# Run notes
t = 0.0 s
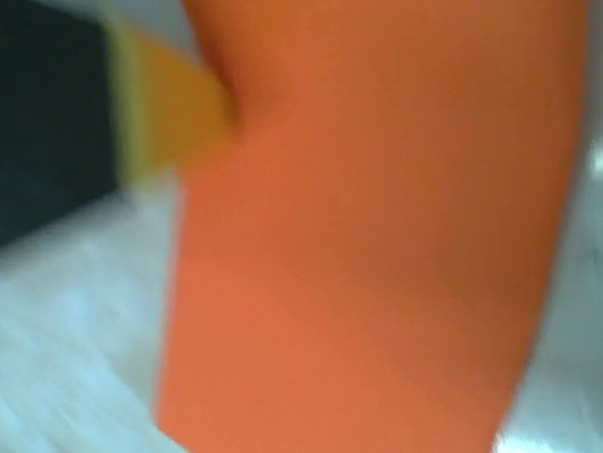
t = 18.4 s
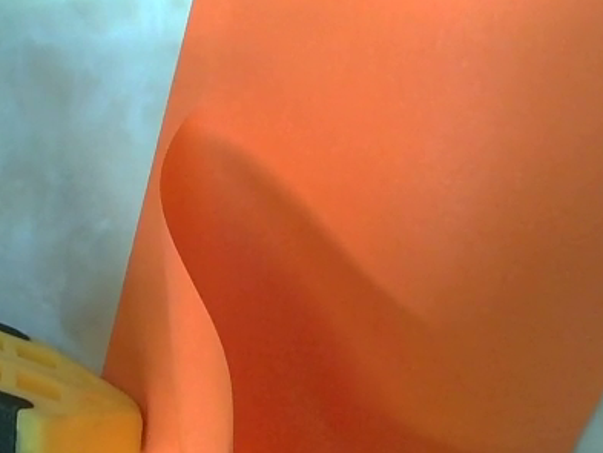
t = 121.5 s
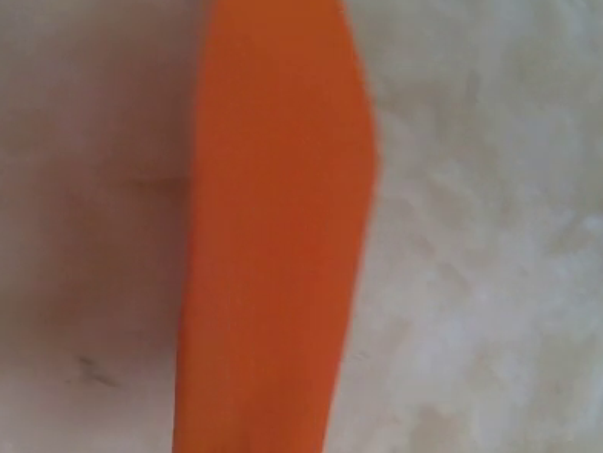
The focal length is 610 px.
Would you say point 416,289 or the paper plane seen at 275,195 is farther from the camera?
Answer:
Point 416,289
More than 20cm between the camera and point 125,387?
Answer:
No
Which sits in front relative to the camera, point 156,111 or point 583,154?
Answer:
Point 156,111
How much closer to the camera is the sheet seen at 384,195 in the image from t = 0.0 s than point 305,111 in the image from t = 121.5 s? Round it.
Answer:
3cm
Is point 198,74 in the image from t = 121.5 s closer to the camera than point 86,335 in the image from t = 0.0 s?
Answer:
Yes
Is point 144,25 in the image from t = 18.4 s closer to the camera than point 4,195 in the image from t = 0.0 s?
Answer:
No
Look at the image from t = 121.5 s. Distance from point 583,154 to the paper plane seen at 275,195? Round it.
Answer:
14cm
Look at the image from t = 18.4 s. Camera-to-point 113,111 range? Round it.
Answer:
14cm
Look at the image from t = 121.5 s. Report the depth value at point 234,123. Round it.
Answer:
15cm
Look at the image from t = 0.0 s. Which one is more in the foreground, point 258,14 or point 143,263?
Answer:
Point 258,14
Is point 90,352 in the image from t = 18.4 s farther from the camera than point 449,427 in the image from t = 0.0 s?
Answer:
Yes
